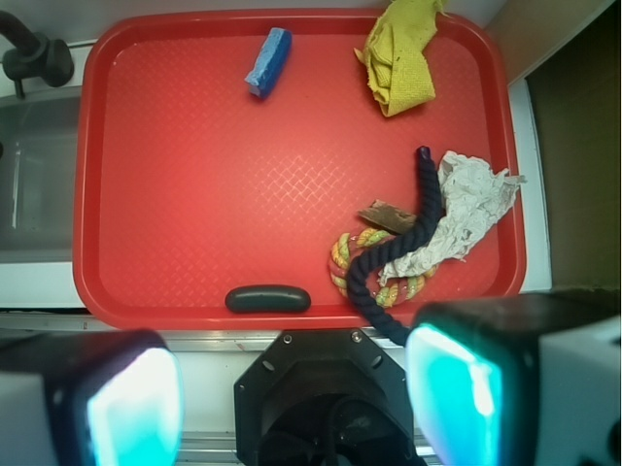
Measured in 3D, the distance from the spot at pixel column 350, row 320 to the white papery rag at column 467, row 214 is 13.9 cm.
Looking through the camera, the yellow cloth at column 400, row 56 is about 27.0 cm away.
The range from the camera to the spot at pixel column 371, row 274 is 28.5 cm.
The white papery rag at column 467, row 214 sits 27.7 cm from the camera.
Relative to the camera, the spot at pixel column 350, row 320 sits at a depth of 27.7 cm.
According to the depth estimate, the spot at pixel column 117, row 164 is 29.5 cm from the camera.
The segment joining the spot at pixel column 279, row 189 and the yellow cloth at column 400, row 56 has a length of 15.7 cm.
